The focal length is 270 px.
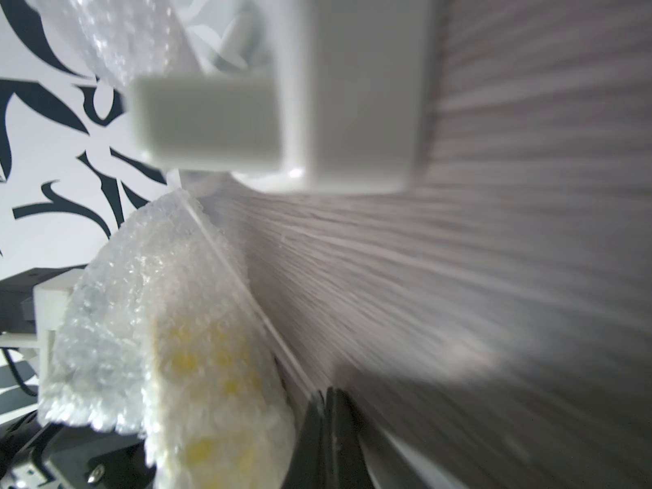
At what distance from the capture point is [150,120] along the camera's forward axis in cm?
4.1

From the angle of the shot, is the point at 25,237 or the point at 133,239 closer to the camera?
the point at 133,239

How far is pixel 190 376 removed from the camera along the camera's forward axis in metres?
0.123

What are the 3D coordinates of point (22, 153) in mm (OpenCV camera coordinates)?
(-566, -159, 528)

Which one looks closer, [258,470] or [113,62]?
[258,470]

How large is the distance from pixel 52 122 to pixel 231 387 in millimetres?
688

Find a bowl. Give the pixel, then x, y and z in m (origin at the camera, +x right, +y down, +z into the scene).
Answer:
[215,402], at (-0.049, 0.065, 0.122)

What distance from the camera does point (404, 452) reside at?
2.69 inches

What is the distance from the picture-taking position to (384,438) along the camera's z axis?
0.248 ft

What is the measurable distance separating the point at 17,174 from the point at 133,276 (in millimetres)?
633

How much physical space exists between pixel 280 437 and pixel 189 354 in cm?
5.6

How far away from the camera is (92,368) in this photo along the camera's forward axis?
116mm

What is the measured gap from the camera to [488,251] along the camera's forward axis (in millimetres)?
39

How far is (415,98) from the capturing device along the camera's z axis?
0.043m

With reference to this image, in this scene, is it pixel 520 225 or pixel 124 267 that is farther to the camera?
pixel 124 267

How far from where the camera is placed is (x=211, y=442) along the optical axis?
0.113 m

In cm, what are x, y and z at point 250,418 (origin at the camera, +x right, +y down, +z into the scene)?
(-3.4, 7.5, 12.7)

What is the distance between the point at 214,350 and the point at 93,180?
643mm
